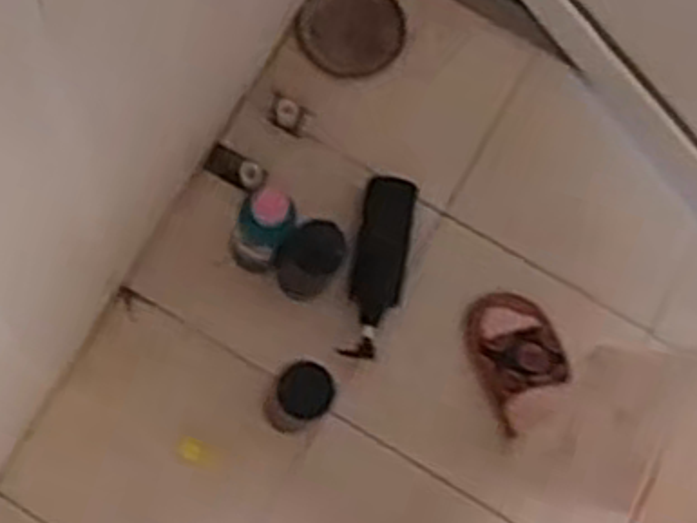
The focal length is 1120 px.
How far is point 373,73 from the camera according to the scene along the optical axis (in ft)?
4.776

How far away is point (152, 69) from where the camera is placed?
138.0cm

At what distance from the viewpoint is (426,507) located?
1331 millimetres

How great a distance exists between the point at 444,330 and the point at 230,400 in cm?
27.5

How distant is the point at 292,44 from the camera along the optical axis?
57.07 inches

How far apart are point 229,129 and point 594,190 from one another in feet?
1.516

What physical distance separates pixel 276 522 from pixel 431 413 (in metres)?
0.226

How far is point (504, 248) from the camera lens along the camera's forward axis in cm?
142.6

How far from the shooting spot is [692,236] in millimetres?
1417

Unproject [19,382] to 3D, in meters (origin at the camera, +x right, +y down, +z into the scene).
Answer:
(-0.386, 0.143, 1.279)

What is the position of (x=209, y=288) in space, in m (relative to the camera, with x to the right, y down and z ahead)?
(-0.171, 0.034, 1.367)

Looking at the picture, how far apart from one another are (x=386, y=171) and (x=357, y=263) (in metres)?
0.151

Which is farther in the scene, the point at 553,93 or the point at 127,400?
the point at 553,93

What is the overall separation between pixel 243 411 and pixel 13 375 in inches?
10.93

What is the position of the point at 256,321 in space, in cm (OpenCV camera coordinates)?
(-11.3, 7.3, 136.5)

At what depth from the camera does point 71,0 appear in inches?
51.63

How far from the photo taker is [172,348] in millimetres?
1340

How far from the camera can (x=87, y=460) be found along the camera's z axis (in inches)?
50.96

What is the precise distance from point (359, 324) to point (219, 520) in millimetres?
287
